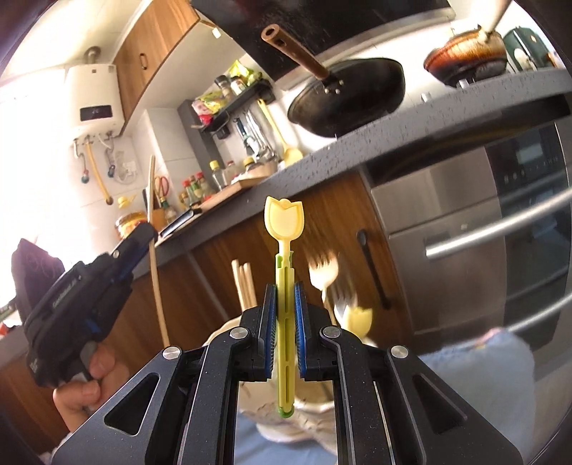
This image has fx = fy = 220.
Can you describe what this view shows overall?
This is a tilted view of a kitchen, with a black gripper holding a slim yellow-green utensil upright near a pale container of other utensils. Behind it are a dark countertop, wooden cabinets, a steel oven front and dark pans. A hand is visible at the left beside another black device.

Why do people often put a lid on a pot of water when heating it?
A lid keeps heat in, so the water boils sooner.

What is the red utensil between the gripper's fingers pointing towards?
The utensil between the fingers is yellow-green rather than red, and its wider end points up.

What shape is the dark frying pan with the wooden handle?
The frying pan is round.

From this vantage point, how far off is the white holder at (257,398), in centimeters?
15.0cm

